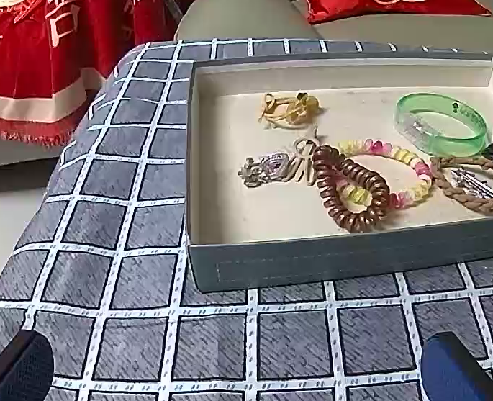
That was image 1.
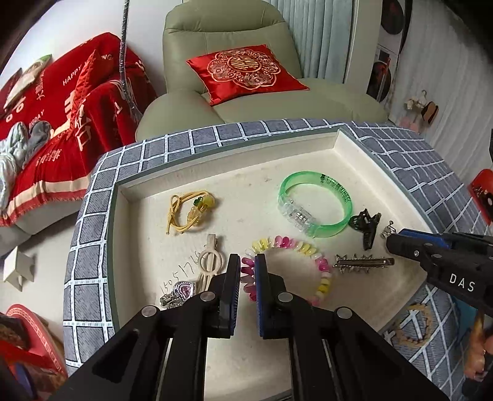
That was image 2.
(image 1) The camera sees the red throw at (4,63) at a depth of 83.0 centimeters.
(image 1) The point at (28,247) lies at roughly 24.5 centimeters from the camera.
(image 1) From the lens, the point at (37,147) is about 97.3 centimeters away.
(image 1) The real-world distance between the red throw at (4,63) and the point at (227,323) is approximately 88.3 centimeters.
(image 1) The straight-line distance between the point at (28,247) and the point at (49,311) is 5.3 centimeters.
